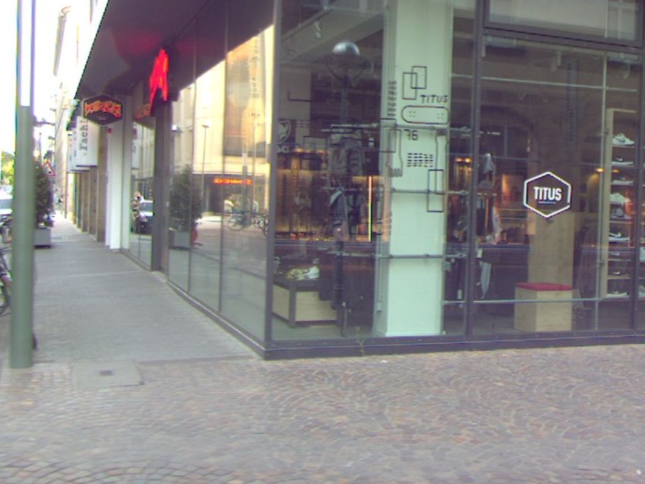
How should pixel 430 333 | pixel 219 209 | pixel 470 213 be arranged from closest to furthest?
pixel 430 333
pixel 470 213
pixel 219 209

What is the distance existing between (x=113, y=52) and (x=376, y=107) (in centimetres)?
870

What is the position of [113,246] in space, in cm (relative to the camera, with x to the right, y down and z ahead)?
(-516, 10, 2090)

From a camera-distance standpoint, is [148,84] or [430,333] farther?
[148,84]

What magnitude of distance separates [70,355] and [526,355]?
4106mm

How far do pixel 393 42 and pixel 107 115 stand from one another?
1301 cm

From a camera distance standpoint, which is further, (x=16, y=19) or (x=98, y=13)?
(x=98, y=13)

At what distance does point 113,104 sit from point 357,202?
13.0m

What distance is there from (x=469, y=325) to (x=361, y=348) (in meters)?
1.27

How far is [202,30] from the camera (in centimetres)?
1288

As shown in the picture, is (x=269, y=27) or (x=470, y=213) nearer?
(x=269, y=27)

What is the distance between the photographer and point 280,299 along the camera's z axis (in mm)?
9011

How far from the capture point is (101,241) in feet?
74.0

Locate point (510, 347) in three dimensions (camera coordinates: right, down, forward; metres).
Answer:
(1.87, 1.01, 8.04)

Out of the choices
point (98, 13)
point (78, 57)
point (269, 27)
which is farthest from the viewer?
point (78, 57)

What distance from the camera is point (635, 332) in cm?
880

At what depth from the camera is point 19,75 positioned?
6.98 metres

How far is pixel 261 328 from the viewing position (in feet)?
25.1

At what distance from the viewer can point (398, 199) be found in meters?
8.28

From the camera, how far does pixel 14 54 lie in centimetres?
690

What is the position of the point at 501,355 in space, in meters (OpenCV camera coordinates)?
(1.70, 1.03, 7.67)

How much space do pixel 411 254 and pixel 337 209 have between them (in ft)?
2.86

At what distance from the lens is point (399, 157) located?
8.31 m
